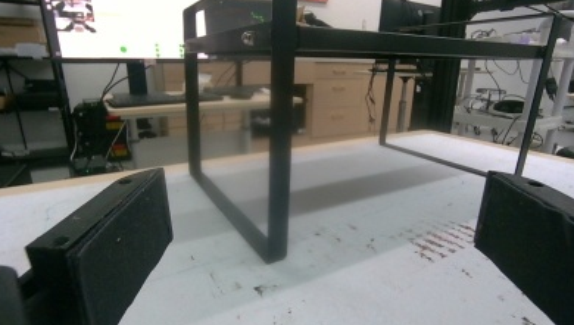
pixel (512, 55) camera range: 0.295 m
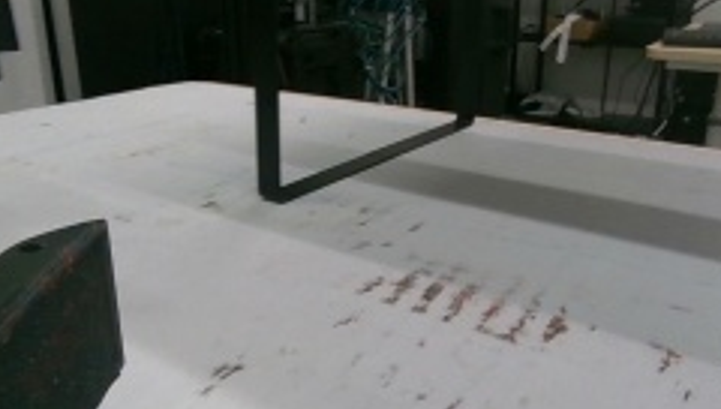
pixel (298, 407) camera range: 0.175 m
